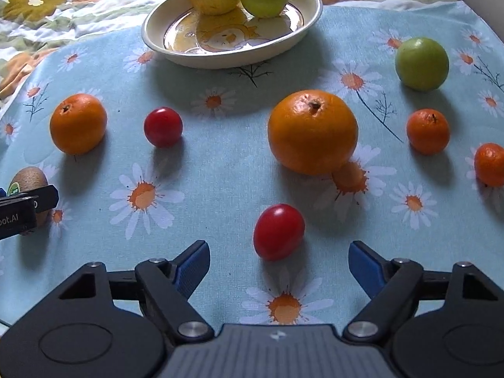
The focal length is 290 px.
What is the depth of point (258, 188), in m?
0.200
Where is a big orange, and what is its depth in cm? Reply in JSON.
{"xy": [311, 132], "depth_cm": 17.0}
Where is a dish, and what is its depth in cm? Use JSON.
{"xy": [230, 55], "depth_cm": 22.2}
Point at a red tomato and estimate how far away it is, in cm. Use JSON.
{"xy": [279, 231], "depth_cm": 15.9}
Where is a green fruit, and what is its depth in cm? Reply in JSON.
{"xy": [421, 63], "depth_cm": 21.5}
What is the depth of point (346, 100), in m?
0.239
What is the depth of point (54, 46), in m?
0.680
